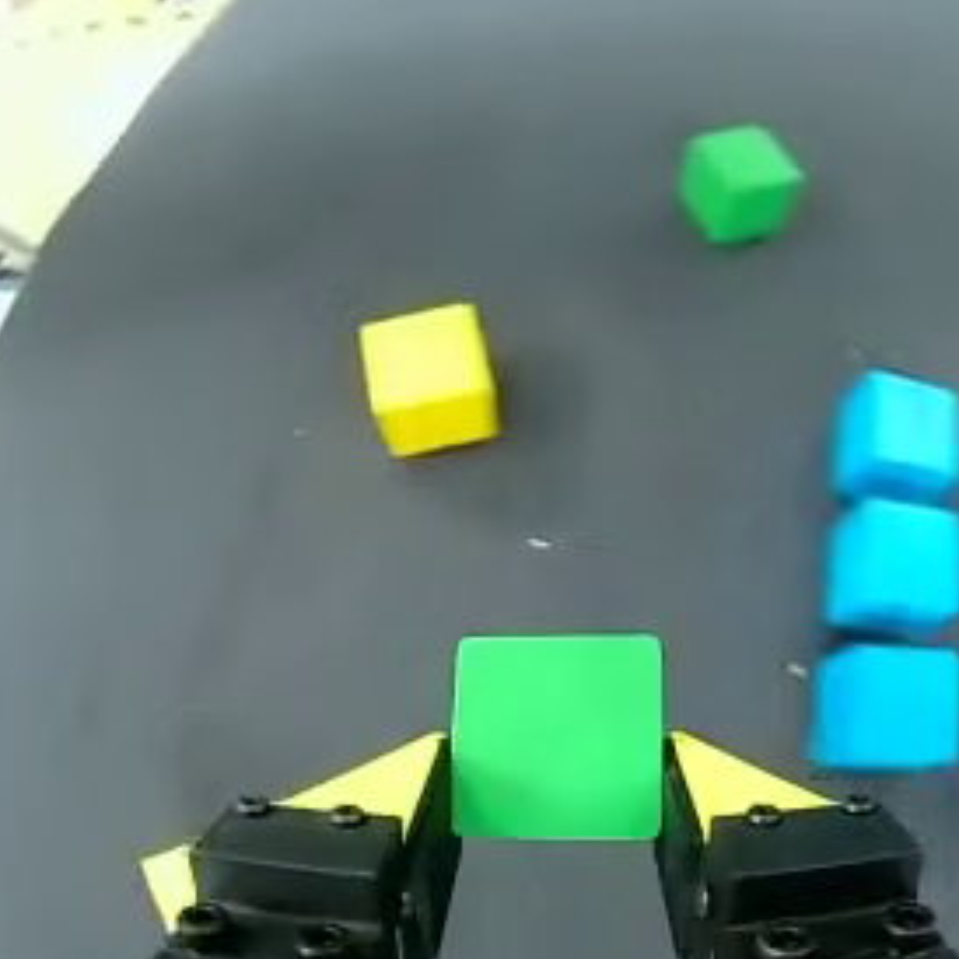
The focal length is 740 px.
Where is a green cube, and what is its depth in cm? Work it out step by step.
Position in the image: (561, 733)
Endpoints: (449, 736), (663, 736)
Size in the image = 663 - 449 = 214 px
Actual size ~ 3.0 cm
Distance = focal length * actual size / size in the image = 740 * 3.0 / 214 = 10.4 cm
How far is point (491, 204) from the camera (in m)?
0.266
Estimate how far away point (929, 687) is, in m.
0.170
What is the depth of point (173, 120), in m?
0.287
